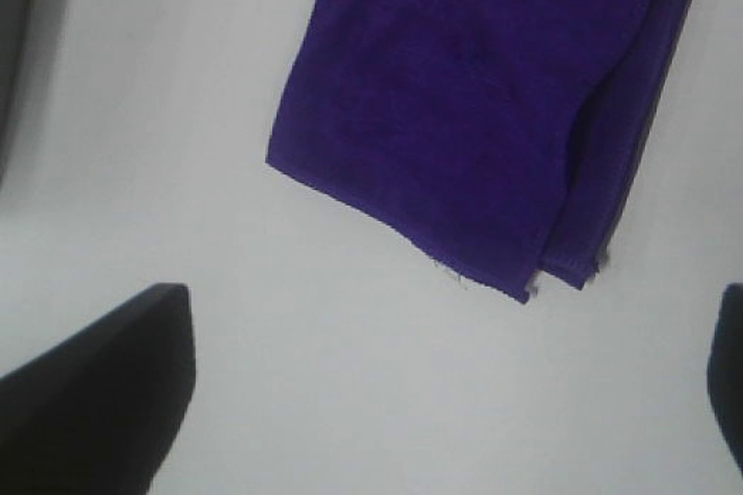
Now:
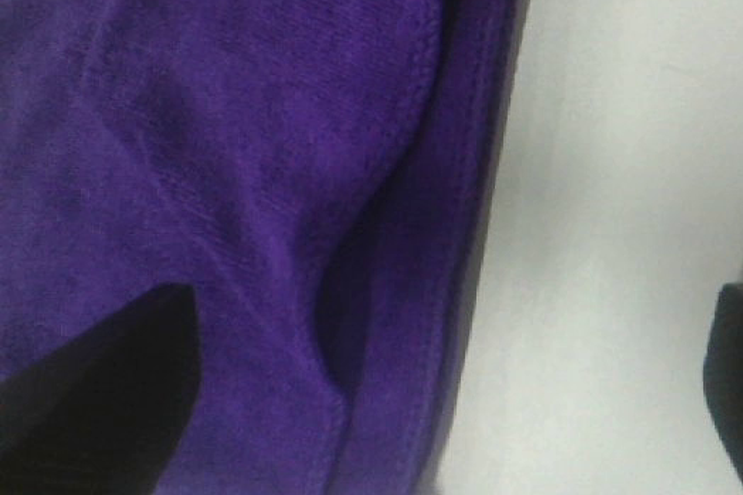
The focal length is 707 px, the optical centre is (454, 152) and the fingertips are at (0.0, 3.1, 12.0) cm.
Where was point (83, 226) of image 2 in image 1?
[406, 96]
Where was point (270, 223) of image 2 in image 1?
[540, 92]
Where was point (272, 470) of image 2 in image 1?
[516, 231]
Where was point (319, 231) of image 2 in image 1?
[572, 95]
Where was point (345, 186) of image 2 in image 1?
[589, 72]
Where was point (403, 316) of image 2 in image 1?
[606, 148]
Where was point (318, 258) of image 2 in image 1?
[568, 111]
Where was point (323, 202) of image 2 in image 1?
[575, 80]
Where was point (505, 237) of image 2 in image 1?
[670, 106]
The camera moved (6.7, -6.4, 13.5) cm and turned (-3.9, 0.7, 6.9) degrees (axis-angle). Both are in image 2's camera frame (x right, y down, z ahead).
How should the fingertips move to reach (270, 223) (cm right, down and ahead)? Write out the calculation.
In image 1: (540, 92)
Lens distortion: small
Corrected for the turn = (540, 92) rotated by (3.9, -0.7, -6.9) degrees = (521, 34)
Parallax in x = 521 - 270 = 251 px
Pixels from centre = 521 - 454 = 67 px
Depth = (focal length * move right - pixels from centre * move ahead) / parallax = (707 * 6.7 - 67 * 13.5) / 251 = (4736.9 - 904.5) / 251 = 3832.4 / 251 = 15.3 cm
Right of the camera = (x - centre x) * depth / focal length = (270 - 454) * 15.3 / 707 = -4.0 cm
Down from the camera = (y - centre y) * depth / focal length = (223 - 152) * 15.3 / 707 = 1.5 cm
From the fingertips = (right, down, depth) - fingertips = (-4.0, 1.5, 15.3) - (0.0, 3.1, 12.0) = (-4.0, -1.6, 3.3) cm
Between the fingers? no
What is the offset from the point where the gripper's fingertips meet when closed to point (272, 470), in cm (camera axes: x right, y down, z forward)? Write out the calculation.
In image 1: (516, 231)
Lens distortion: small
Corrected for the turn = (516, 231) rotated by (3.9, -0.7, -6.9) degrees = (513, 175)
Parallax in y = 175 - 470 = -295 px
Pixels from centre = 175 - 152 = 23 px
Depth = (focal length * move down - pixels from centre * move ahead) / parallax = (707 * (-6.4) - 23 * 13.5) / (-295) = (-4524.8 - 310.5) / (-295) = -4835.3 / (-295) = 16.4 cm
Right of the camera = (x - centre x) * depth / focal length = (272 - 454) * 16.4 / 707 = -4.2 cm
Down from the camera = (y - centre y) * depth / focal length = (470 - 152) * 16.4 / 707 = 7.4 cm
From the fingertips = (right, down, depth) - fingertips = (-4.2, 7.4, 16.4) - (0.0, 3.1, 12.0) = (-4.2, 4.3, 4.4) cm
Between the fingers? no
